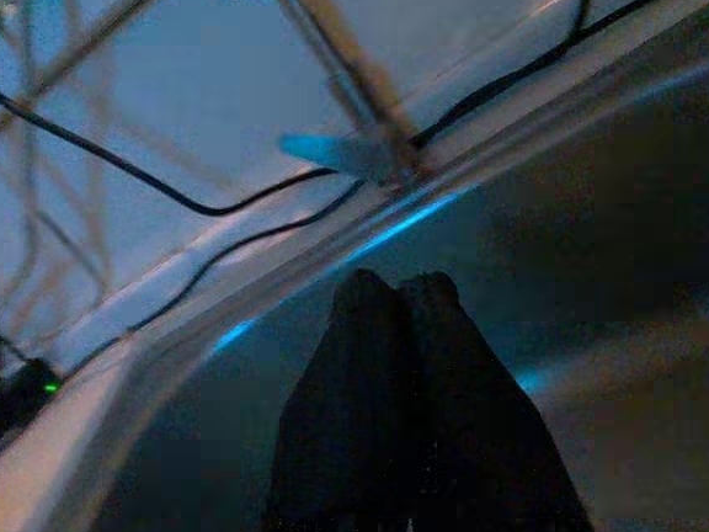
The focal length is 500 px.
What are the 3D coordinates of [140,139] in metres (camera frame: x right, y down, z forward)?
(-0.164, -0.097, 0.376)

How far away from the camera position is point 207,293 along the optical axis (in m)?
0.42

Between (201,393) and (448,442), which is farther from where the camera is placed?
(201,393)

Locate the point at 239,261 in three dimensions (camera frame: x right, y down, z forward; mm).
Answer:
(-99, -4, 423)

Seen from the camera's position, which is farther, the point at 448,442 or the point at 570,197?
the point at 570,197

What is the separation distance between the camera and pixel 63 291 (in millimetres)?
454

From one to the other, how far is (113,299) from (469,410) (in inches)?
18.12

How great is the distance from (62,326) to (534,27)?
0.49m

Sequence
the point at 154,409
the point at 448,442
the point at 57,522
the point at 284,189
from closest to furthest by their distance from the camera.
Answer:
the point at 448,442 → the point at 57,522 → the point at 154,409 → the point at 284,189

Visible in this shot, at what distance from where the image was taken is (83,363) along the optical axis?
1.534ft

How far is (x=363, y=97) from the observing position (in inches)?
12.37

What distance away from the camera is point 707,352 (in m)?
0.31

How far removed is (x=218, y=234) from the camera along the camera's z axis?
0.42 meters

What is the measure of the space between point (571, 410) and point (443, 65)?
0.865 ft

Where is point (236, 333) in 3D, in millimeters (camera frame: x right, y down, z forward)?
(-84, 48, 352)

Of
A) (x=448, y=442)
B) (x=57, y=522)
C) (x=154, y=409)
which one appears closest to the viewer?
(x=448, y=442)

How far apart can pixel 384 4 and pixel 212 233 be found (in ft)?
0.75

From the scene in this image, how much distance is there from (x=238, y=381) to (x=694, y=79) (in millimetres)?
333

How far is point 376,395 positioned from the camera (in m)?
0.06

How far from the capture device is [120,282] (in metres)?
0.45

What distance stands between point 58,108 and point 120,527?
0.29 m

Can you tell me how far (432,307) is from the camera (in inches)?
3.26
